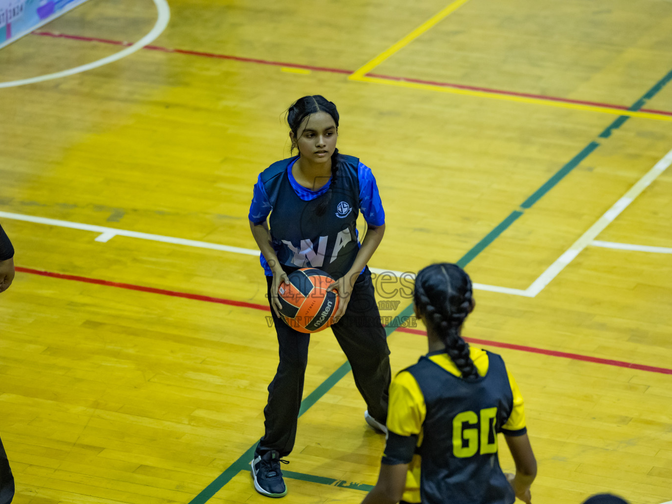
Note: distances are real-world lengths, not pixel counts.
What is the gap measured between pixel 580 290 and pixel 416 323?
1.34 meters

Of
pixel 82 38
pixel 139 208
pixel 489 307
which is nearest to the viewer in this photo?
pixel 489 307

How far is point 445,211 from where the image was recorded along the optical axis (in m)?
15.9

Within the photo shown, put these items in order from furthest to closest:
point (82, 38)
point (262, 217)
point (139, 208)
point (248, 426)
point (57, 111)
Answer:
point (82, 38) → point (57, 111) → point (139, 208) → point (248, 426) → point (262, 217)

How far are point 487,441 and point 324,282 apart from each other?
9.39 feet

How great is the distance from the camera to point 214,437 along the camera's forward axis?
10510 millimetres

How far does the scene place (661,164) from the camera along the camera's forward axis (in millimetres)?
17555

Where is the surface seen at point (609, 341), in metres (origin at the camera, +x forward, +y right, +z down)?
(12.37, 1.74, 0.57)

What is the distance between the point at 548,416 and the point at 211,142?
816 centimetres

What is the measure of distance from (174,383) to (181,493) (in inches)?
74.9

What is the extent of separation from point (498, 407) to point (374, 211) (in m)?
2.83

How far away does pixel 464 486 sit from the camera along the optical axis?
609 cm

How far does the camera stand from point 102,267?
46.5 ft

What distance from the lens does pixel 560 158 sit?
17776 millimetres

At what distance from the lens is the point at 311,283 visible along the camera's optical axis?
8.81 m

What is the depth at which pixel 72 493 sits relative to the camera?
9.57 metres

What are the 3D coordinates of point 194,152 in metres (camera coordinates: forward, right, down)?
(17.99, -1.31, -0.91)

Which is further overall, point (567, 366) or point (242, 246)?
point (242, 246)

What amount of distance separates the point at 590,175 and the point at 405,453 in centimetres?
1127

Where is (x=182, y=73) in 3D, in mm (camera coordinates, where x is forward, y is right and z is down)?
(21864, -1715, -1999)

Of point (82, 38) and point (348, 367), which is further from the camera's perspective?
point (82, 38)

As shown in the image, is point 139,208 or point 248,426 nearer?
point 248,426

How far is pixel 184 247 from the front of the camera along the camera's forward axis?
1473cm
